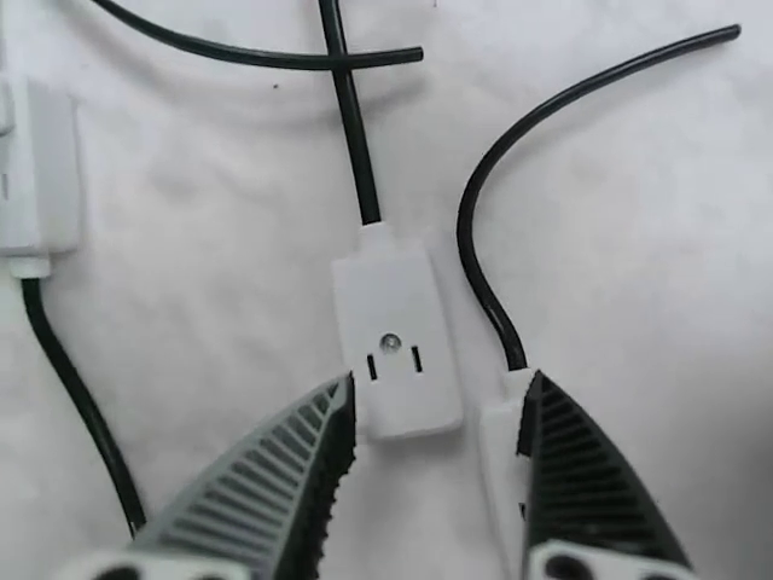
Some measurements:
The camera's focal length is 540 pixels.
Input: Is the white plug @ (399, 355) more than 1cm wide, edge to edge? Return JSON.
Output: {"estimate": true}
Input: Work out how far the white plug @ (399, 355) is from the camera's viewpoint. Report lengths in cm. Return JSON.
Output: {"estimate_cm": 15}
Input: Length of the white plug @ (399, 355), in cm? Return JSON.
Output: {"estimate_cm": 6}
